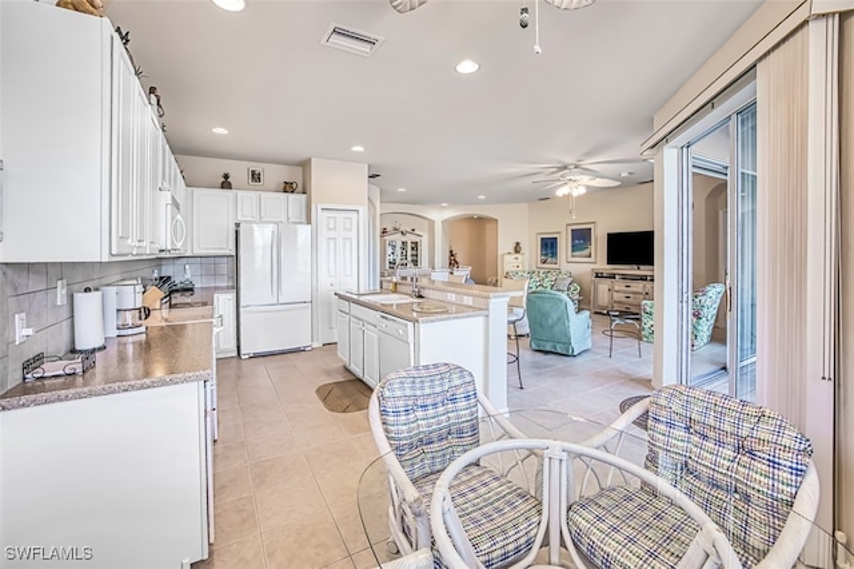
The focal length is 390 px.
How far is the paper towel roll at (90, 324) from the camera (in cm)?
191.4
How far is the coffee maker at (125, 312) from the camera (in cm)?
237.7
